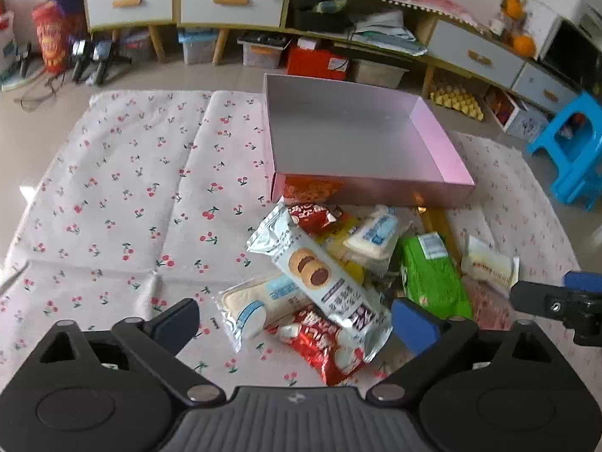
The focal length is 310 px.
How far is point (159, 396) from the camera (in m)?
0.055
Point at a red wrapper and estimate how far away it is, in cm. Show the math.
Position in the image: (327, 348)
Endpoints: (304, 358), (335, 324)
Size in pixels = √((335 - 304)² + (358 - 324)²) = 46 px
Real size ≈ 3.6 cm
Depth = focal length · real size / size in pixels = 310 · 3.6 / 46 = 24.3 cm
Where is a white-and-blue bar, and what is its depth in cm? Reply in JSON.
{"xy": [252, 308], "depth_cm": 23.4}
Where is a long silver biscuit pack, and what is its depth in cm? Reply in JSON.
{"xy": [319, 276], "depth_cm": 23.2}
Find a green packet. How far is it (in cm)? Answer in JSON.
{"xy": [432, 276], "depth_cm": 23.3}
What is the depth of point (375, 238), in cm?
25.9
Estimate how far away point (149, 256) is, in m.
0.268
